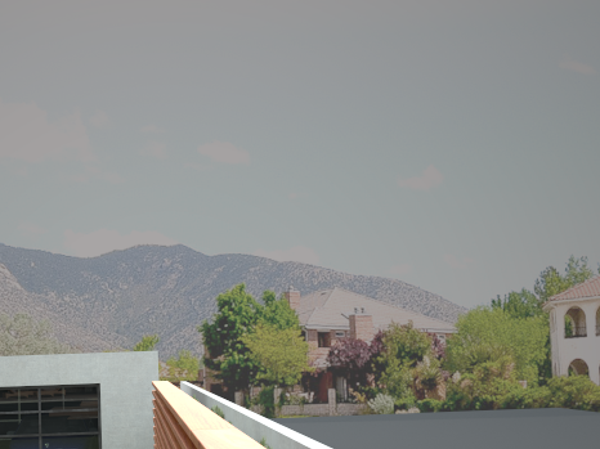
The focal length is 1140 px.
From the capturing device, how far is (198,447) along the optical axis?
125 inches

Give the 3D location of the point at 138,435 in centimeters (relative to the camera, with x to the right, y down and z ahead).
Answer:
(-346, 454, 2411)

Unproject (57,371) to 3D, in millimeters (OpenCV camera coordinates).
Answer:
(-5208, 3173, 24019)

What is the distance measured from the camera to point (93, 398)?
2421 centimetres

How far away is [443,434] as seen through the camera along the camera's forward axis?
4170cm

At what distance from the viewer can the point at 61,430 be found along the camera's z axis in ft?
78.8

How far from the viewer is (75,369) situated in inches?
948

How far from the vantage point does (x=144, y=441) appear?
24.1 m

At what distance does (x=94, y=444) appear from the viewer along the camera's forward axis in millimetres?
24097

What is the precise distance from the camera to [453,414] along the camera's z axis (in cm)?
5312

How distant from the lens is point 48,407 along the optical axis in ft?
78.9
